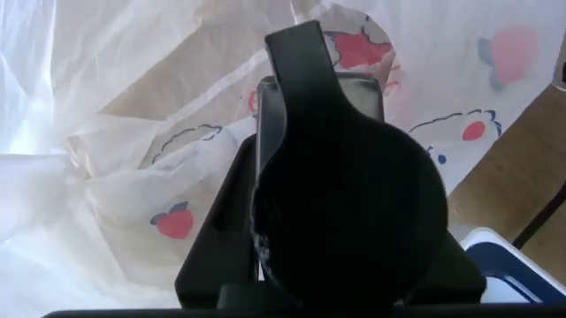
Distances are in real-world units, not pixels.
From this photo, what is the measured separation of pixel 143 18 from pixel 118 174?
11.1 centimetres

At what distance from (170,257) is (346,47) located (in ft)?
0.626

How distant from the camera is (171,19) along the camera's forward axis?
0.692 ft

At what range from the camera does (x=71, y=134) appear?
0.647 ft

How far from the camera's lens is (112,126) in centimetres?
21.2

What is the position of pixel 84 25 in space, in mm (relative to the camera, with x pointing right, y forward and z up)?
(-122, 177, 81)

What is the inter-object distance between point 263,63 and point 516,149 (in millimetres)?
187

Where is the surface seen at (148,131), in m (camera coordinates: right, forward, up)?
(-0.101, 0.218, 0.020)

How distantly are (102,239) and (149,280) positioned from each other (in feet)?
0.152

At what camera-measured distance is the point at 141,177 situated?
20.8cm

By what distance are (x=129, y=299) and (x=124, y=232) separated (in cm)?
4.8

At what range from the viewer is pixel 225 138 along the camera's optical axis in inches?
8.22

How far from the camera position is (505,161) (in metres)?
0.191

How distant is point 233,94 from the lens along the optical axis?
220mm

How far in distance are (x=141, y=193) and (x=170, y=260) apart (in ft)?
0.169

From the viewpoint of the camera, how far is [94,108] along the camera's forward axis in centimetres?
20.6

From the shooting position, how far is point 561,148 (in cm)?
18.8

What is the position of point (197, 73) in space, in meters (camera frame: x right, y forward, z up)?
(-0.065, 0.224, 0.065)
